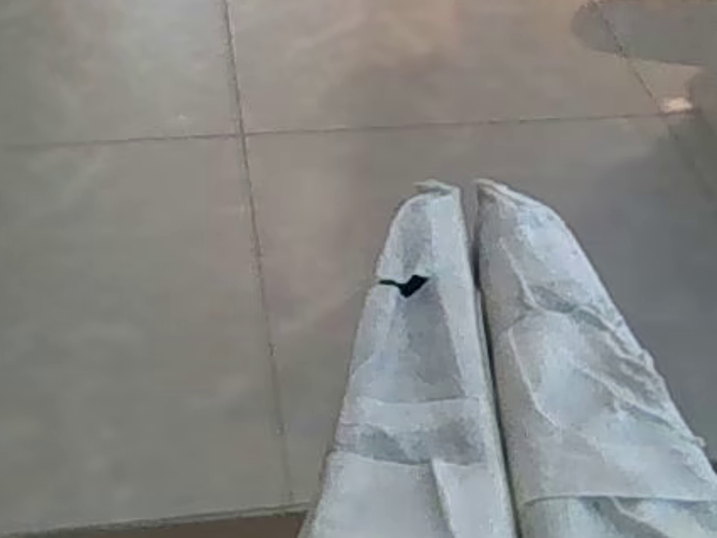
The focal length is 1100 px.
- distance camera the spot at pixel <285, 252>
Measure in feet. Round it.
- 4 feet
- Depth to the spot at pixel <378, 27>, please. Measure in feet. Round it.
- 6 feet
- Give the depth of the spot at pixel <105, 262> relative to the camera. Measure in feet. Round it.
- 4 feet
